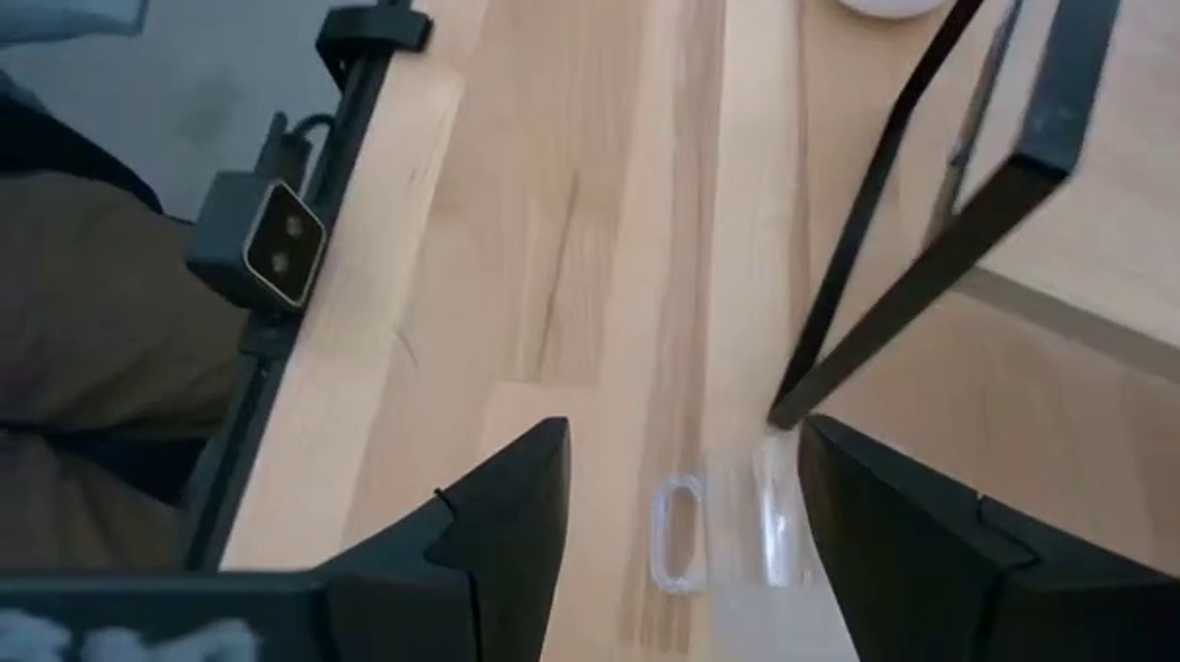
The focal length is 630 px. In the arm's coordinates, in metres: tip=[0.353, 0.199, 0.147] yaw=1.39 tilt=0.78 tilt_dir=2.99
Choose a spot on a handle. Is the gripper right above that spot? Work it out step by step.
Handle: pixel (679, 585)
Spot straight below the gripper: (660, 537)
Error right in the picture ≈ 0.007 m
Error up in the picture ≈ -0.018 m
Picture right, in the arm's axes = (cos(yaw), sin(yaw)) = (cos(1.39), sin(1.39)) = (0.180, 0.984)
Picture up, in the arm's axes = (-sin(yaw), cos(yaw)) = (-0.984, 0.180)
Move = error right × picture right + error up × picture up = 0.007 × (0.180, 0.984) + (-0.018) × (-0.984, 0.180) = (0.019, 0.004) m
Goal = tip + move = (0.353, 0.199) + (0.019, 0.004) = (0.372, 0.203) m
Length of the move = √(0.019² + 0.004²) = 0.019 m
Lined up (within 0.02 m)? 0.019 < 0.02, so yes
